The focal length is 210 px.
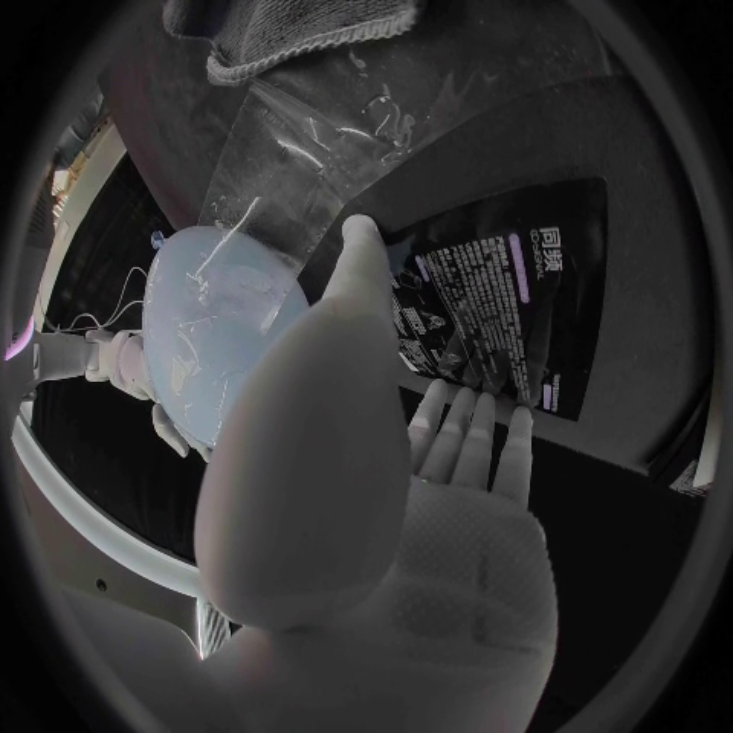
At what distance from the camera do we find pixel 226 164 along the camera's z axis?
110 millimetres

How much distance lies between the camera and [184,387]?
13.0 cm

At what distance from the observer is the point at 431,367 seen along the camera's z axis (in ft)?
0.564

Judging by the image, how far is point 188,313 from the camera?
12.5cm

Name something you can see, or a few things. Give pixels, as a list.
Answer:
- black packet [497, 298]
- pale blue balloon [213, 327]
- clear plastic sheet [292, 153]
- grey cloth [292, 31]

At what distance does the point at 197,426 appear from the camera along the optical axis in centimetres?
14.2

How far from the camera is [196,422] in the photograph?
14.0 cm
